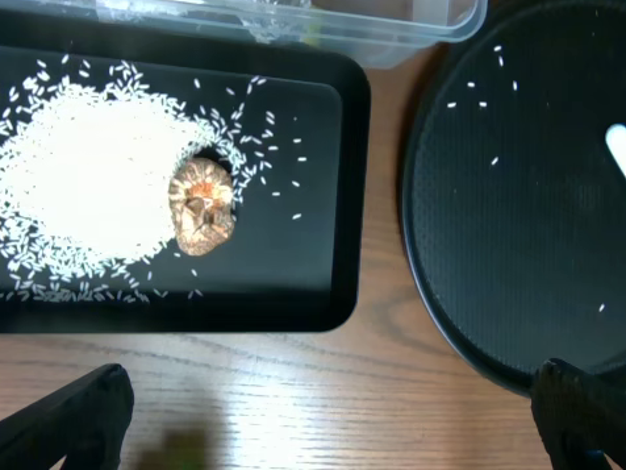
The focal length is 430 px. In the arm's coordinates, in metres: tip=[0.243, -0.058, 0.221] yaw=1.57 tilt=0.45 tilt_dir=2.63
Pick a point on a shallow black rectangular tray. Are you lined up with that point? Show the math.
Shallow black rectangular tray: pixel (279, 278)
Going straight down, the gripper lands at: (261, 257)
Error right in the image ≈ 0.014 m
Error up in the image ≈ -0.016 m
Image right, in the arm's axes = (cos(yaw), sin(yaw)) = (cos(1.57), sin(1.57)) = (0.001, 1.000)
Image up, in the arm's axes = (-sin(yaw), cos(yaw)) = (-1.000, 0.001)
Move = error right × image right + error up × image up = 0.014 × (0.001, 1.000) + (-0.016) × (-1.000, 0.001) = (0.016, 0.014) m
Target = tip + move = (0.243, -0.058) + (0.016, 0.014) = (0.259, -0.044) m
Distance to move = √(0.016² + 0.014²) = 0.021 m
Lined up (within 0.02 m)? 0.021 ≥ 0.02, so no
